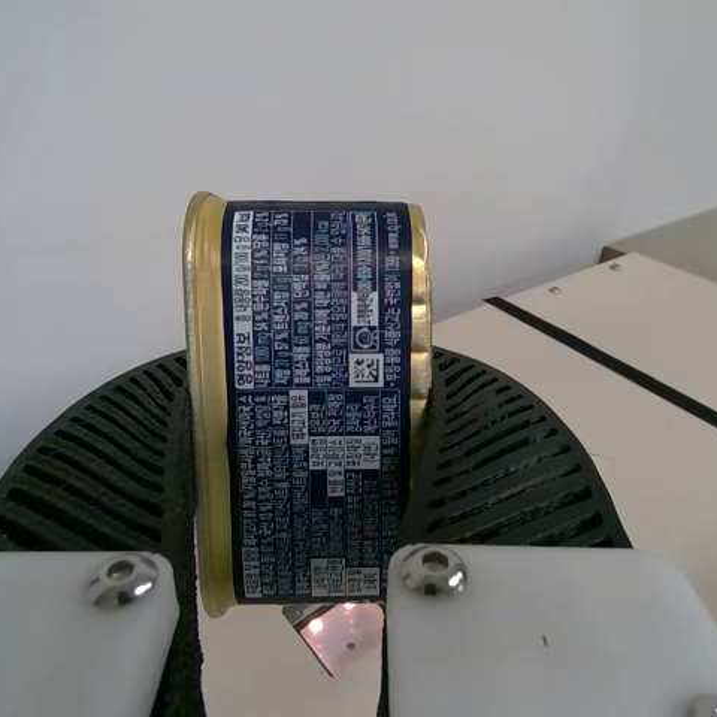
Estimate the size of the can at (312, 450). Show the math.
Actual size ≈ 7.9 cm
Endpoints: (303, 202), (319, 601)
Apparent size = √((319 − 303)² + (601 − 202)²) = 399 px
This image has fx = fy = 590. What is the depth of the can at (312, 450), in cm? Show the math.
Depth = focal length × actual size / apparent size = 590 × 7.9 / 399 = 11.7 cm
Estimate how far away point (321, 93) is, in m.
0.48
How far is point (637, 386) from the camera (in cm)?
57.3
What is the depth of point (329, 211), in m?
0.11
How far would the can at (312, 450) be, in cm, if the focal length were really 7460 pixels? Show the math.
Depth = focal length × actual size / apparent size = 7460 × 7.9 / 399 = 147.7 cm
